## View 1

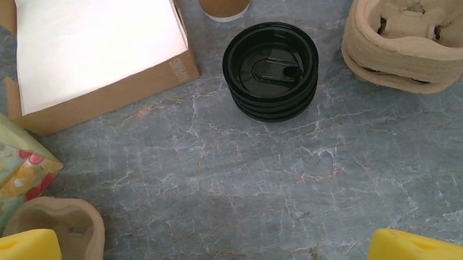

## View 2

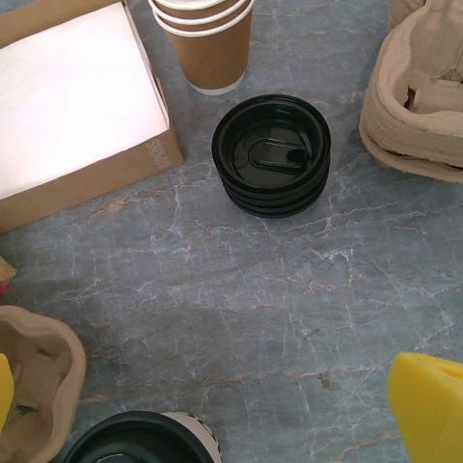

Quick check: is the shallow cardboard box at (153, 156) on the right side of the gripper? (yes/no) No.
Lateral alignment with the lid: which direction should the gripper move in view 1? right
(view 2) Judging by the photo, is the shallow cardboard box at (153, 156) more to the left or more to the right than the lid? left
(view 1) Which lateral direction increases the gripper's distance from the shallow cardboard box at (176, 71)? right
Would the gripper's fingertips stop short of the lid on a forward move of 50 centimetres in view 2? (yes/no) No.
